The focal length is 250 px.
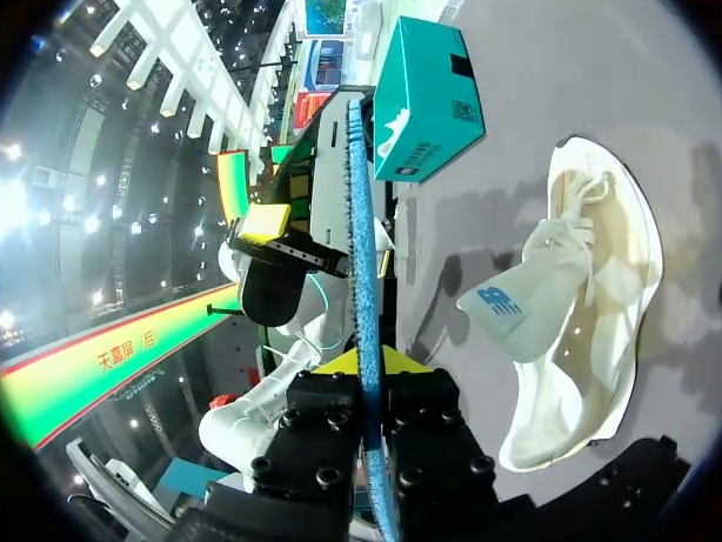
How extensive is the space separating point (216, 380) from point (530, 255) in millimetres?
8050

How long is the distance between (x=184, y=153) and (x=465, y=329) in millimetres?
7218

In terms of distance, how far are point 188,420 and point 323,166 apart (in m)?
7.024

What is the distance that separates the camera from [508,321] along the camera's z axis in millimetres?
115

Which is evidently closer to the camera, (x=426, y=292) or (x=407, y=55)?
(x=407, y=55)

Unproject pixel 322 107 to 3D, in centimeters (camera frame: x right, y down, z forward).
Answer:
(-48.2, -194.8, 250.6)

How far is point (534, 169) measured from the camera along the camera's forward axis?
241 millimetres

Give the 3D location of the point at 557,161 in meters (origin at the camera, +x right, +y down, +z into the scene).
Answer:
(0.170, -0.093, 0.150)

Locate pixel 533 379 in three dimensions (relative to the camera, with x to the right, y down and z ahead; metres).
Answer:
(0.145, 0.095, 0.161)

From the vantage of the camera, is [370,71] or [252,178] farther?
[252,178]

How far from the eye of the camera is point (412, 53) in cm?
30.9

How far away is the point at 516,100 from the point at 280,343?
9.627 feet

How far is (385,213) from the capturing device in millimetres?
2623

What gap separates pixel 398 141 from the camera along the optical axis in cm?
41.3

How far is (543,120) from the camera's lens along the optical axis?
200 mm

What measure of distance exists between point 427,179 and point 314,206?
2.086 metres

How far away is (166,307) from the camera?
4.612 metres

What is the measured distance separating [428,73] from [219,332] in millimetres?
7471

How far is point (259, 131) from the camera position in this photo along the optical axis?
6.350m

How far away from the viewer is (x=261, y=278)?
24.1 cm

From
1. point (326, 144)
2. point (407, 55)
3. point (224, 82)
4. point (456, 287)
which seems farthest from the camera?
point (224, 82)

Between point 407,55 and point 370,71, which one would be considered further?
point 370,71

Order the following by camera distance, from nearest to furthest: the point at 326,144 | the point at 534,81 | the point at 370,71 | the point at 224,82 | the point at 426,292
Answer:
the point at 534,81
the point at 426,292
the point at 326,144
the point at 370,71
the point at 224,82
